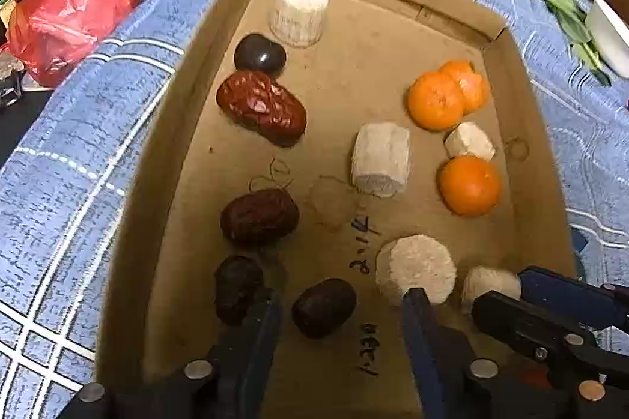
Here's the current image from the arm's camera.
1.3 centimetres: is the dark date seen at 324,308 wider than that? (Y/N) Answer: Y
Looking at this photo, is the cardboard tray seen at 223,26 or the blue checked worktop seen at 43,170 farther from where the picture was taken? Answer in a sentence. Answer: The cardboard tray is the farther one.
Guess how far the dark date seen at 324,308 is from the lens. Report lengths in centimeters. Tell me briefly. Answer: Close to 13.8 centimetres.
